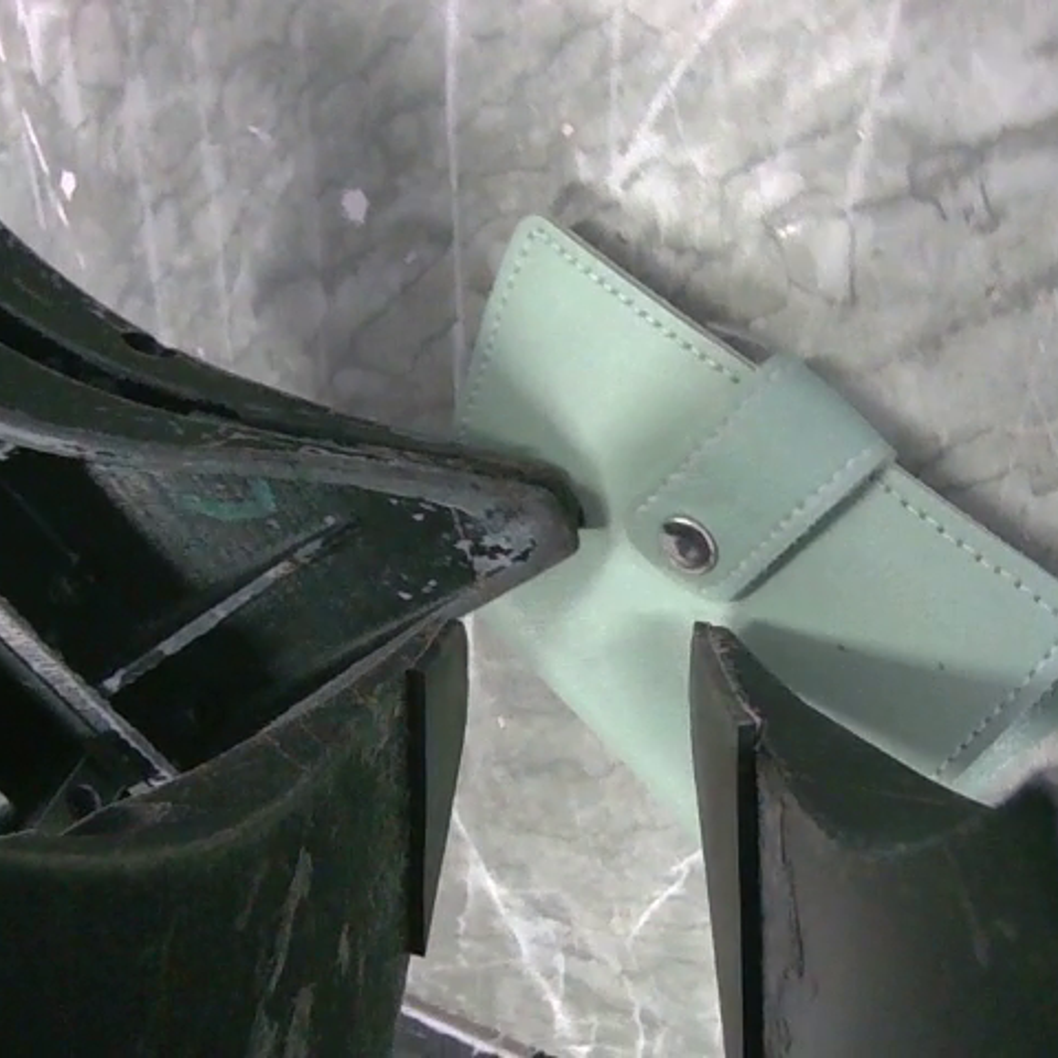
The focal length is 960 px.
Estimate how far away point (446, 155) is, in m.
0.169
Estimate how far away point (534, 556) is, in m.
0.161
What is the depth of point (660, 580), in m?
0.162
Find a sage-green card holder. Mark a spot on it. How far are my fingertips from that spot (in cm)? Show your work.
Where the fingertips would meet: pixel (577, 644), depth ≈ 14.9 cm
Sage-green card holder: pixel (770, 534), depth ≈ 13.7 cm
Ahead = object depth − fingertip depth = 13.7 − 14.9 = -1.2 cm
Right of the fingertips ≈ 2.8 cm
Down from the fingertips ≈ -1.7 cm
Straight-line distance = √(ahead² + right² + down²) = √((-1.2)² + 2.8² + (-1.7)²) = 3.5 cm
